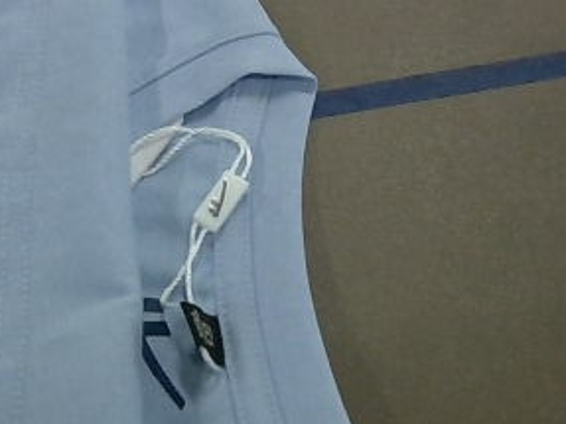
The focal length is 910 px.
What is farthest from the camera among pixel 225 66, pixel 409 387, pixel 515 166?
pixel 225 66

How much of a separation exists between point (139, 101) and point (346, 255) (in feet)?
0.270

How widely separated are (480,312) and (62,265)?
109mm

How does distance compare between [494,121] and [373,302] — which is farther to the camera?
[494,121]

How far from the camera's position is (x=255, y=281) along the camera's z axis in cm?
24.4

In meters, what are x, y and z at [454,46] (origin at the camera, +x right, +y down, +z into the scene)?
(0.053, -0.051, 0.288)

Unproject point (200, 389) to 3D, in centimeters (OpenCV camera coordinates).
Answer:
(-2.1, 4.5, 22.7)

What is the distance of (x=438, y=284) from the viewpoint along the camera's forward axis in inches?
9.52

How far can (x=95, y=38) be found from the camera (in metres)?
0.282

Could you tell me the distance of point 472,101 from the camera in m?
0.276

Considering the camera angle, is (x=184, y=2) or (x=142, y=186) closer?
(x=142, y=186)

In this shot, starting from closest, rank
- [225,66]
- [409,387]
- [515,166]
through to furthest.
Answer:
[409,387] < [515,166] < [225,66]

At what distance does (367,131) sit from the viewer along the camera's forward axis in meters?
0.271

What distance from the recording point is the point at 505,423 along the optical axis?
0.220 meters

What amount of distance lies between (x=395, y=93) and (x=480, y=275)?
0.066 m

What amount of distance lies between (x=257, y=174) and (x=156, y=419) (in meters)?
0.078

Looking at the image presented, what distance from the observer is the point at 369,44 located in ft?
0.953

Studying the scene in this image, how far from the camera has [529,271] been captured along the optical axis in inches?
9.57

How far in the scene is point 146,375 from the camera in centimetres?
23.0

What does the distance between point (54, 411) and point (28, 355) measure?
0.017 m

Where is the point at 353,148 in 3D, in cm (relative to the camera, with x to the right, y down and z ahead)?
(2.1, -1.8, 26.8)

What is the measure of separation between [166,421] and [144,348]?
2.1 cm

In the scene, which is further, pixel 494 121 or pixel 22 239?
pixel 494 121
